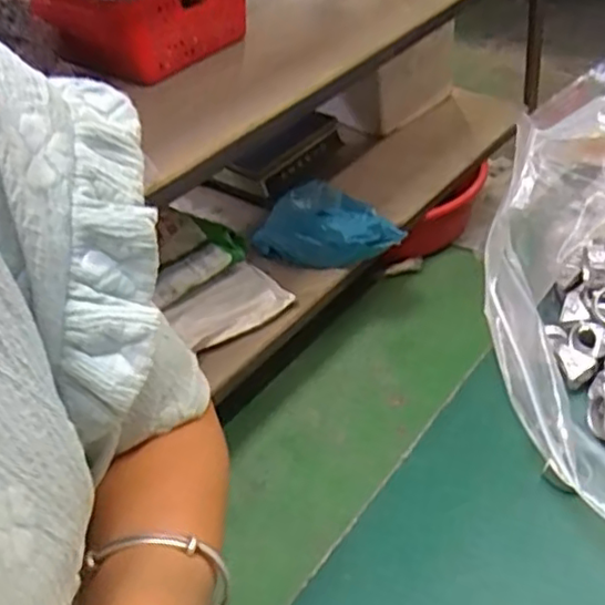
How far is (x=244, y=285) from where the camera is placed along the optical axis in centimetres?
135.1

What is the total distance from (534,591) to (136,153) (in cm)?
27.5

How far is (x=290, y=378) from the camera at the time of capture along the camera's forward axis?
1443 mm

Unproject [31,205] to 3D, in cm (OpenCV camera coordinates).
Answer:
(-8.7, -3.1, 22.7)

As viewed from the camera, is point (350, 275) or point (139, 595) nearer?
point (139, 595)

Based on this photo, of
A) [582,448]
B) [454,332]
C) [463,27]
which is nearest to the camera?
[582,448]

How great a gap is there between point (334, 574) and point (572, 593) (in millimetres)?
118

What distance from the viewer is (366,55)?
119.6cm

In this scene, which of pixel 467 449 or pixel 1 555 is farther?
pixel 467 449

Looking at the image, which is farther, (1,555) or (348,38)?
(348,38)

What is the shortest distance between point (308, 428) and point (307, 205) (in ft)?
1.409

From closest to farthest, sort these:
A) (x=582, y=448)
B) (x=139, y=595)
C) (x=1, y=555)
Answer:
(x=1, y=555) < (x=139, y=595) < (x=582, y=448)

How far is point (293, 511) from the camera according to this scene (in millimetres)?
1179

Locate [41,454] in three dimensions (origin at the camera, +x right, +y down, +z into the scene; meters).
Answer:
(-0.083, 0.049, 0.226)

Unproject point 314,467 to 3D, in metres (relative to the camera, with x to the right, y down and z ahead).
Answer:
(0.021, 0.291, 1.232)

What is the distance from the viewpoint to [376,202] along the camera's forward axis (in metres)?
1.579

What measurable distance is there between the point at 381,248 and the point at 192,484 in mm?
1023

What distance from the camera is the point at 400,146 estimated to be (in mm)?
1674

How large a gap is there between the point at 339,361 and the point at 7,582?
1264 millimetres

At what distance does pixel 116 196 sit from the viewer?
0.244 m

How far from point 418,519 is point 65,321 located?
0.226 metres

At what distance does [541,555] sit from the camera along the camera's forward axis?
13.87 inches

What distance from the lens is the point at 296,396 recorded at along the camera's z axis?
1.400m
